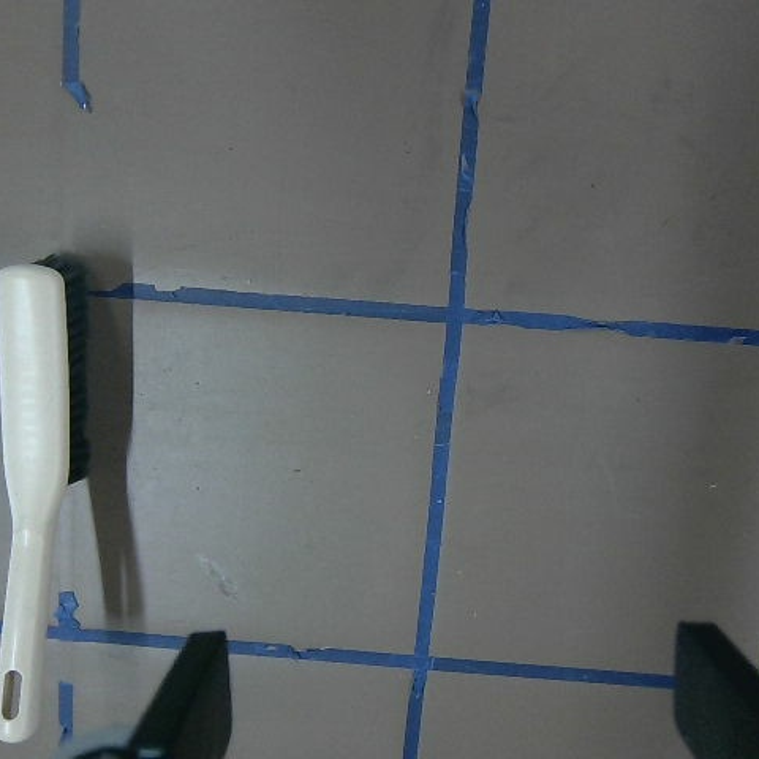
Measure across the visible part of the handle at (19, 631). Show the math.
Actual size ≈ 2.4 cm
Edge pixels: (1, 629), (45, 634)
Apparent size = √((45 − 1)² + (634 − 629)²) = 44 px
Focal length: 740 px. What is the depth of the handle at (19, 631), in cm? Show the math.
Depth = focal length × actual size / apparent size = 740 × 2.4 / 44 = 40.4 cm
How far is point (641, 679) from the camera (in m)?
0.50
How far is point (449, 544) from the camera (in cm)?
49.1
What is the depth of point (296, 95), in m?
0.45
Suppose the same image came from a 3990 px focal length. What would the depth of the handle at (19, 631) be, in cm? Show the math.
Depth = focal length × actual size / apparent size = 3990 × 2.4 / 44 = 217.6 cm
